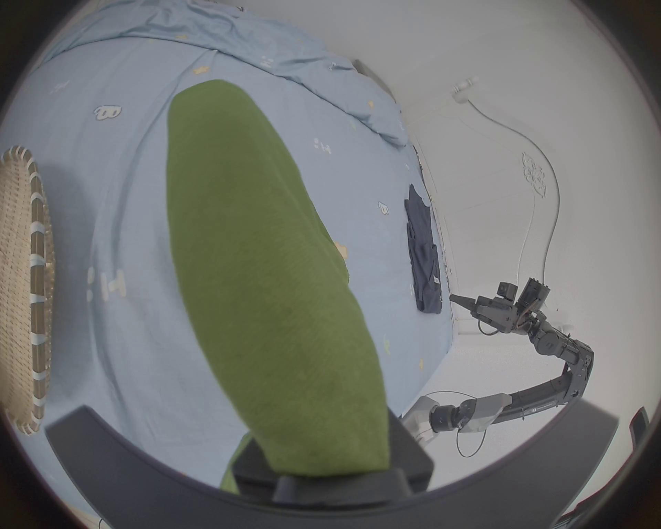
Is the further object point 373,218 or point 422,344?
point 422,344

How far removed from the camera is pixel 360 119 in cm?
51.2

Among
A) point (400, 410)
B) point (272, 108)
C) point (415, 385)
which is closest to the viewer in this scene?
point (272, 108)

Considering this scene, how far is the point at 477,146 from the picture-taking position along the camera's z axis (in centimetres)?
64.2

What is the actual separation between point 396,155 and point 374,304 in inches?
25.50

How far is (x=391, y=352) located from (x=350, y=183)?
1.325 ft

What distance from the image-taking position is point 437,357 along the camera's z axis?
0.567m

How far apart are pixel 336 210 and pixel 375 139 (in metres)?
0.439

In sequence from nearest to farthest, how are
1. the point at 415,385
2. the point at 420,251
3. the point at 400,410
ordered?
the point at 400,410
the point at 415,385
the point at 420,251

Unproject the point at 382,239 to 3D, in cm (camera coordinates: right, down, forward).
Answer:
(13.0, -6.5, 43.2)

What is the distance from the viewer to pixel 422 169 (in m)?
0.847

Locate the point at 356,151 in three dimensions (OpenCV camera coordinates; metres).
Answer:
(0.074, -0.316, 0.444)

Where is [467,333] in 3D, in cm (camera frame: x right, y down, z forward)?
(67.8, 34.0, 71.6)

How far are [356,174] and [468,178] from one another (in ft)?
2.389

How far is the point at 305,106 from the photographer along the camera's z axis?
13.51 inches

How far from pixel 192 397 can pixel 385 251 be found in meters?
0.449

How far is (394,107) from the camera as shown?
61.4 cm

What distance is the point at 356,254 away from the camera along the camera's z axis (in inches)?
13.88

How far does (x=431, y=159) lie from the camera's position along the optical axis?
33.31 inches

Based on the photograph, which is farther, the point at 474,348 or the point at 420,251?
the point at 474,348

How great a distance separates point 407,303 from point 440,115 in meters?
1.129

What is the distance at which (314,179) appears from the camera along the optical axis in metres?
0.315

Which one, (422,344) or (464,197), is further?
(464,197)
